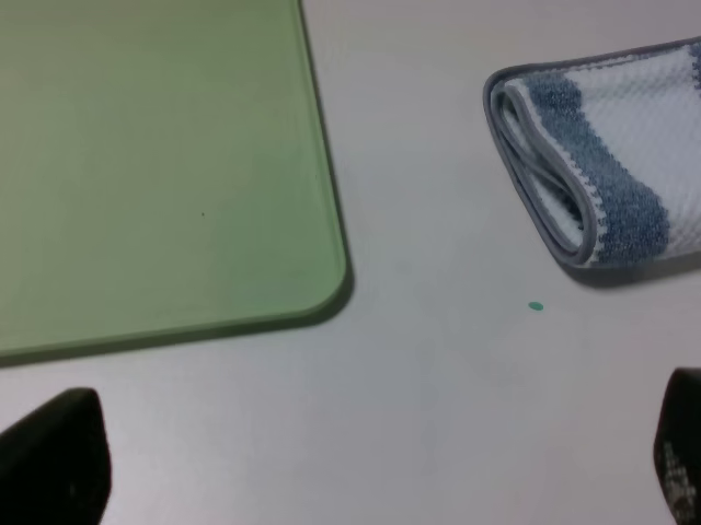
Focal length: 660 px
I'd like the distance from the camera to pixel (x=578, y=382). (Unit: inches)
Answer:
14.9 inches
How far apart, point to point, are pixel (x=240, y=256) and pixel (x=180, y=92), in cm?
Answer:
15.0 centimeters
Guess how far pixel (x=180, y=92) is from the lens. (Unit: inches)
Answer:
19.0 inches
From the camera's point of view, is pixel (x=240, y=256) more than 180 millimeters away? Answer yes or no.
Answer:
yes
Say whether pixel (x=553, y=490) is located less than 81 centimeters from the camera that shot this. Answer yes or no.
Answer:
yes
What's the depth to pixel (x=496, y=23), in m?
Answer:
0.536 meters
